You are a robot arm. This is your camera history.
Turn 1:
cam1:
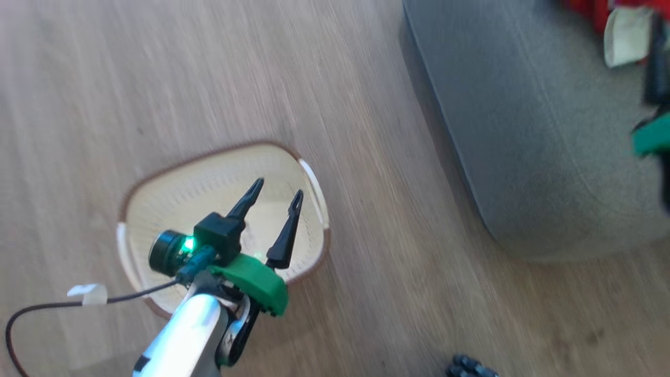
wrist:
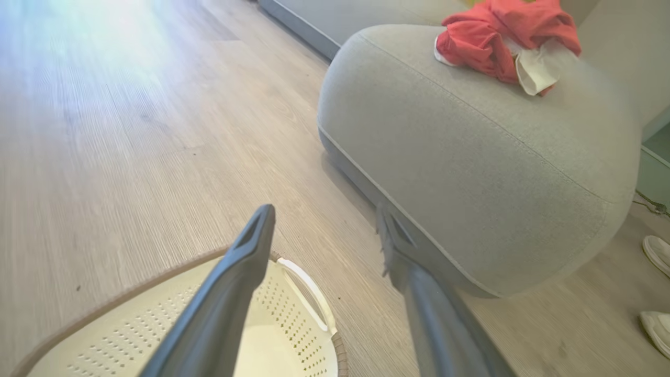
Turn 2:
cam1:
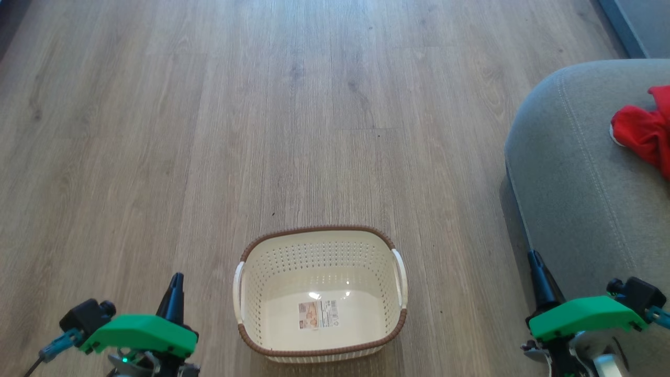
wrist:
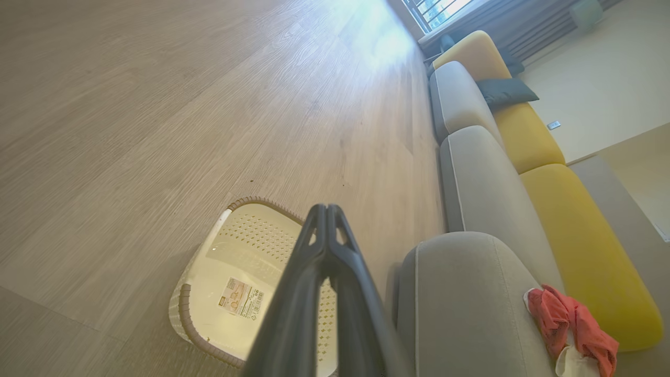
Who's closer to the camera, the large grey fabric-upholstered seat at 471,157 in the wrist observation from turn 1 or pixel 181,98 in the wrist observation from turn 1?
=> The nearer one is the large grey fabric-upholstered seat at 471,157 in the wrist observation from turn 1.
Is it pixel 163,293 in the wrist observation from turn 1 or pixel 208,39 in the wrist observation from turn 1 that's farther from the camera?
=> That's pixel 208,39 in the wrist observation from turn 1.
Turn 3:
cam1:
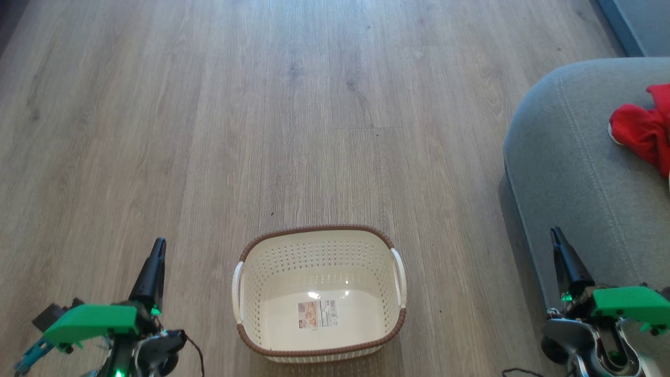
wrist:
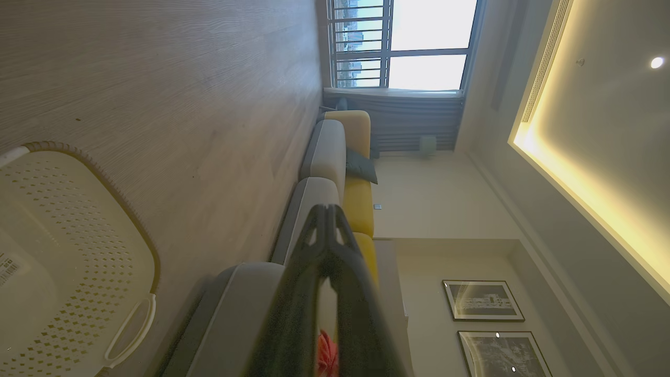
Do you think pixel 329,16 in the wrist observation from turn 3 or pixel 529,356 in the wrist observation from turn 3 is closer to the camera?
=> Pixel 529,356 in the wrist observation from turn 3, by the look of it.
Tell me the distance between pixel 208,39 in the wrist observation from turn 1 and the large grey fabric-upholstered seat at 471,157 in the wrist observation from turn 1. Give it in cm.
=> Estimated: 115.6 cm.
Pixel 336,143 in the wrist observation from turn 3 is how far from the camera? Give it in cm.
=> It's roughly 255.6 cm from the lens.
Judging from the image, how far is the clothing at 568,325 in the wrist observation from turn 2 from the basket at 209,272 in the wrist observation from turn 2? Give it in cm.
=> The distance is about 72.6 cm.
